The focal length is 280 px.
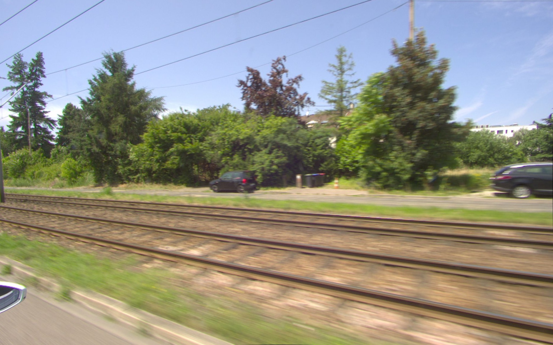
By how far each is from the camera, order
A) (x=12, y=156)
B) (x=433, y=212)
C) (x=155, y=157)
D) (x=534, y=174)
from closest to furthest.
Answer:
(x=433, y=212), (x=534, y=174), (x=155, y=157), (x=12, y=156)

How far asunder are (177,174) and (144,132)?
889 cm

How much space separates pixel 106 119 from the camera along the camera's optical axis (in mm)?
30939

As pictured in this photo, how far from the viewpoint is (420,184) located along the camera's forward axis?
16.0 metres

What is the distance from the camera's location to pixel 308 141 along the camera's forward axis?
2432 centimetres

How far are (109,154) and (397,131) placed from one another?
3365 cm

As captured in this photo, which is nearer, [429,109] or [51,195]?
[429,109]

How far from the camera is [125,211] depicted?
10.6m

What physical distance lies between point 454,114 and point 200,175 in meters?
25.5

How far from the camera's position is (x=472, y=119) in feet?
52.2

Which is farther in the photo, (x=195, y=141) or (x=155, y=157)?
(x=155, y=157)

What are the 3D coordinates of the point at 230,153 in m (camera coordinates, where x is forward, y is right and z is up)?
(23.13, -3.82, 1.91)

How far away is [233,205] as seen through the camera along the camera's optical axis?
1186 centimetres

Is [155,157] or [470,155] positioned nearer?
[155,157]

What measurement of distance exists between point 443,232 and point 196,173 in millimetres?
28265

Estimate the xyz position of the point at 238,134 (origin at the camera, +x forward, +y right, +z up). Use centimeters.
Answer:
(2199, -295, 327)

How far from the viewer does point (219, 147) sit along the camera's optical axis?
78.9ft

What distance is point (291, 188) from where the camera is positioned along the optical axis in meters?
19.6

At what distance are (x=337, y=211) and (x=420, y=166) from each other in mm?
8746

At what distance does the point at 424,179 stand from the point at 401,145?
2309mm

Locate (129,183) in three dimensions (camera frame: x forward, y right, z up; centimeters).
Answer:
(2956, -1539, -59)

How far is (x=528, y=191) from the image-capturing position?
12533mm

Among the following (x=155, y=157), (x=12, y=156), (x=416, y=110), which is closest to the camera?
(x=416, y=110)
